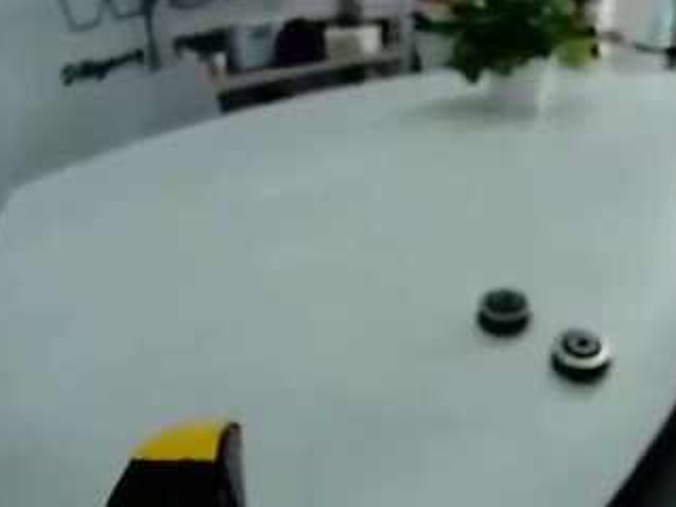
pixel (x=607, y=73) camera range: 1360 mm
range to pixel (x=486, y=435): 260 mm
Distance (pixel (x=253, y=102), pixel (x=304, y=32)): 591 mm
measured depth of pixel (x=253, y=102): 2672 mm
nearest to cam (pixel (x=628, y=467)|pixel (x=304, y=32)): Pixel (x=628, y=467)
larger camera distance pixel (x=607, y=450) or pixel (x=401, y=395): Pixel (x=401, y=395)
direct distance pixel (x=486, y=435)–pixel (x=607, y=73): 1618 mm
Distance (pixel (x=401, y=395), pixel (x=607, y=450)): 143 mm
